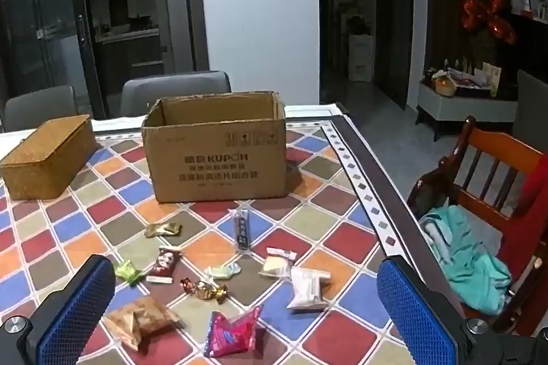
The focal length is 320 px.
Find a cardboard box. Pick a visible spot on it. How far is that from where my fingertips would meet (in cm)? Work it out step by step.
Where the fingertips would meet: pixel (249, 250), depth ≈ 12.9 cm
Cardboard box: pixel (208, 147), depth ≈ 50.3 cm
Forward = object depth - fingertip depth = 50.3 - 12.9 = 37.4 cm
Right of the fingertips ≈ -6.0 cm
Down from the fingertips ≈ -5.9 cm
Straight-line distance = √(forward² + right² + down²) = √(37.4² + (-6.0)² + (-5.9)²) = 38.3 cm
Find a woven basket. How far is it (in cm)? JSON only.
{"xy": [42, 166], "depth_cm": 55.5}
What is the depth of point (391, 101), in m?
3.044
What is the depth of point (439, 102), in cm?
206.4
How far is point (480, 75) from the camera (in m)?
2.074
